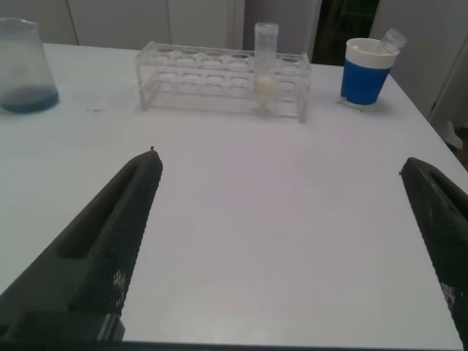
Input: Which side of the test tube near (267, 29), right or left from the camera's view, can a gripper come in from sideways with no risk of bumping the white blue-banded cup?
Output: left
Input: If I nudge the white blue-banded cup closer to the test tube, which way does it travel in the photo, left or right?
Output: left
